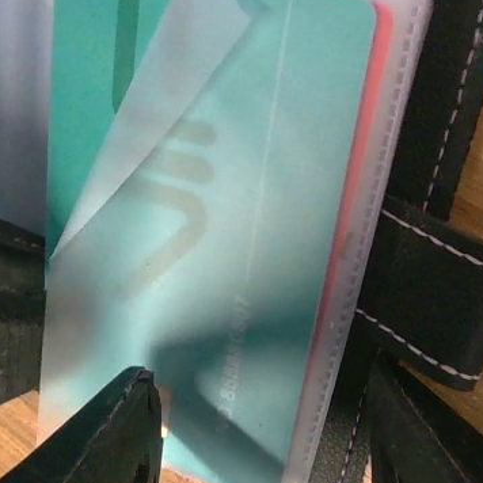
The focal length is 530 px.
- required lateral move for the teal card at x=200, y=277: left
